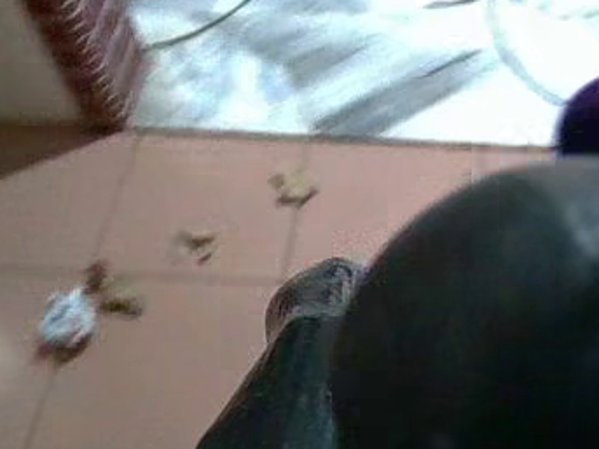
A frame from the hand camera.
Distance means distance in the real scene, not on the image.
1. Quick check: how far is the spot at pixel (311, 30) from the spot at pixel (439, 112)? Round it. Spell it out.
thirty-two centimetres
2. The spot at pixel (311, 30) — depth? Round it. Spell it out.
one hundred thirty-six centimetres
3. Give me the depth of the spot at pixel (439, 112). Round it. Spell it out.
one hundred twenty centimetres
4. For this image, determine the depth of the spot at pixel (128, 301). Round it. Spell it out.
one hundred four centimetres
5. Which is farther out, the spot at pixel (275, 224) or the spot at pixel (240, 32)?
the spot at pixel (240, 32)
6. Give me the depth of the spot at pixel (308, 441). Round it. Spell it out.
six centimetres
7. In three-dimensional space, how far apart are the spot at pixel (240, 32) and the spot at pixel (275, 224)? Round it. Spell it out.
forty-six centimetres
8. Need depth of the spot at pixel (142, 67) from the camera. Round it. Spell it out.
one hundred thirty-one centimetres
